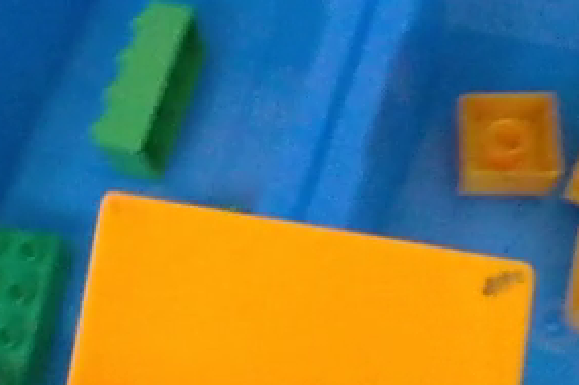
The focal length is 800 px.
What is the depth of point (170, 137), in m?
0.32
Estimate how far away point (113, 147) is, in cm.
29.9
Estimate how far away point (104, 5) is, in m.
0.36
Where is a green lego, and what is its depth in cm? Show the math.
Pixel: (145, 100)
Edge pixels: (120, 168), (183, 6)
Size in pixels = √((183 - 120)² + (168 - 6)²) = 174 px
Actual size ≈ 6.7 cm
Depth = focal length · actual size / size in pixels = 800 · 6.7 / 174 = 30.8 cm
